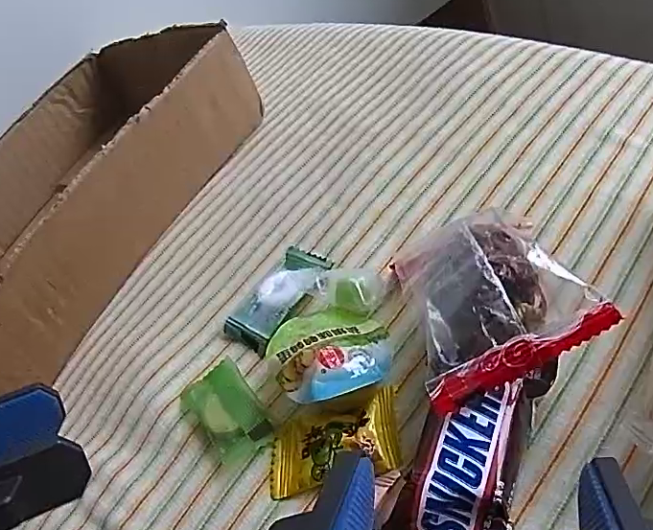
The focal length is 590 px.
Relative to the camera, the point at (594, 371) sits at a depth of sixteen centimetres.
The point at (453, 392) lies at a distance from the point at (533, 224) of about nine centimetres.
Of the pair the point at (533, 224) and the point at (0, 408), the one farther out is the point at (533, 224).
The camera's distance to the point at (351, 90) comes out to thirty-two centimetres.
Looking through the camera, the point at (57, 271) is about twenty-five centimetres away.
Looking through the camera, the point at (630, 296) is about seventeen centimetres away.
